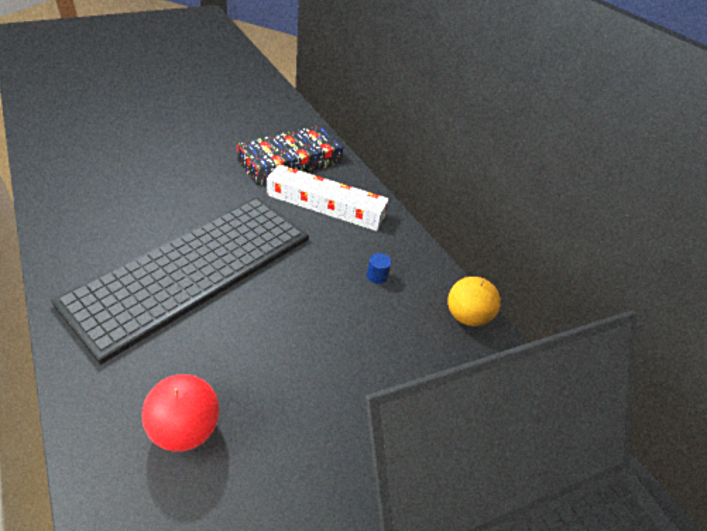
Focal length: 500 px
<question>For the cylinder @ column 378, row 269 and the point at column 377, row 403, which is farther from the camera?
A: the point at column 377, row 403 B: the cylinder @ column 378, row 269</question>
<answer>B</answer>
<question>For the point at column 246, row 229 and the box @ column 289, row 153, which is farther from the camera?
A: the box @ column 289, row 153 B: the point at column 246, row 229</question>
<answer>A</answer>
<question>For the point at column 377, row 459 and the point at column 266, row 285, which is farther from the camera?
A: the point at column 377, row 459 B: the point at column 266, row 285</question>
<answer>B</answer>
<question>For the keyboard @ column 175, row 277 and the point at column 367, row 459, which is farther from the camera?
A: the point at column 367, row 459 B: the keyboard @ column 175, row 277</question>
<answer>B</answer>
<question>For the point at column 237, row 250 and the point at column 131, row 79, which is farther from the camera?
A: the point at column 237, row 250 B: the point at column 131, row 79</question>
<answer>B</answer>
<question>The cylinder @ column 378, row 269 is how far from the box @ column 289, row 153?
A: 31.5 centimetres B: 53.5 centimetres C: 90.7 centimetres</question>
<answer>A</answer>
